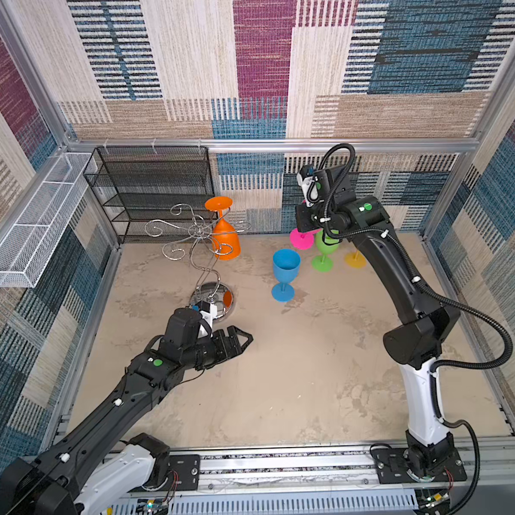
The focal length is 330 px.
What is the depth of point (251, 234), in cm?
127.9
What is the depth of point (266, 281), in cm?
110.6
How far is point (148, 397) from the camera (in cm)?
53.4
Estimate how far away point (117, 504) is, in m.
0.71
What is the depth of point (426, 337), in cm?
54.2
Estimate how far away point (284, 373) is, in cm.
90.5
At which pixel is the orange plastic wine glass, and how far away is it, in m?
(226, 243), 0.936 m
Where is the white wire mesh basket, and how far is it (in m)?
(23, 257), 0.718 m
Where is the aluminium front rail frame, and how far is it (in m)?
(237, 481), 0.735 m
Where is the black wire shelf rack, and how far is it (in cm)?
(146, 194), 112.2 cm
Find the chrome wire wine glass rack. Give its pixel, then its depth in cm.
(201, 234), 79.7 cm
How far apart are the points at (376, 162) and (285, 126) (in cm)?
33.5
